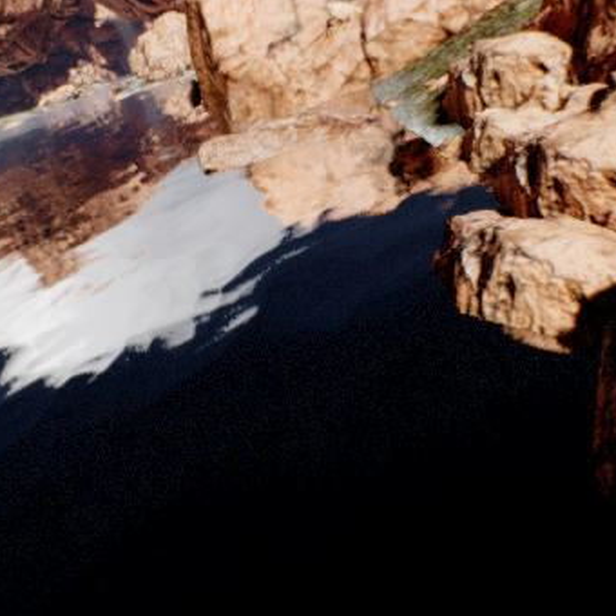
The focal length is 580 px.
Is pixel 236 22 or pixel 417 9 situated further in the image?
pixel 236 22

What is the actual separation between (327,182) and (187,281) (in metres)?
11.0

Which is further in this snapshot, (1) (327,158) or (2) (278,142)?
(2) (278,142)

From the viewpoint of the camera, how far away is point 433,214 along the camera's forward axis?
85.9 ft

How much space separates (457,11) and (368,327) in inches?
1491

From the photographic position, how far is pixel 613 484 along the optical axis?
13.0 metres

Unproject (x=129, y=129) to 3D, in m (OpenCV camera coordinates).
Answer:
(-22.88, -22.91, 69.71)

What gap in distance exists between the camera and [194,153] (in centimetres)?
4878

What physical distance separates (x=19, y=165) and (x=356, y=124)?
51.8 metres

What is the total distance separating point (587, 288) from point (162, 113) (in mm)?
67044

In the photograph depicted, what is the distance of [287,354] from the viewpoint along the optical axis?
2022cm

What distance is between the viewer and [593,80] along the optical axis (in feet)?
87.5

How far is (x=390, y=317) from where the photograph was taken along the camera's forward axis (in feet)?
67.2

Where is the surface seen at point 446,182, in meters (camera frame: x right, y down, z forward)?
(6.58, -6.28, 28.70)

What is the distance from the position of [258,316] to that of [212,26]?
4150 centimetres

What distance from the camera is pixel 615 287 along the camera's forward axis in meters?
17.1

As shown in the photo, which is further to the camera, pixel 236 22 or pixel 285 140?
pixel 236 22

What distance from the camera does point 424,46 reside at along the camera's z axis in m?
47.6

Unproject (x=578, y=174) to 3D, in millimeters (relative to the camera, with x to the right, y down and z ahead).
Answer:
(9012, -4640, 20458)

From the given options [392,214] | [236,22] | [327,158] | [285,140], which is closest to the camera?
[392,214]

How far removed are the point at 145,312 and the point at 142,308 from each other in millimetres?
511

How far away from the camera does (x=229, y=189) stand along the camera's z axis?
3740cm

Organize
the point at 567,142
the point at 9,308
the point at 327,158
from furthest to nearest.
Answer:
the point at 327,158 > the point at 9,308 > the point at 567,142
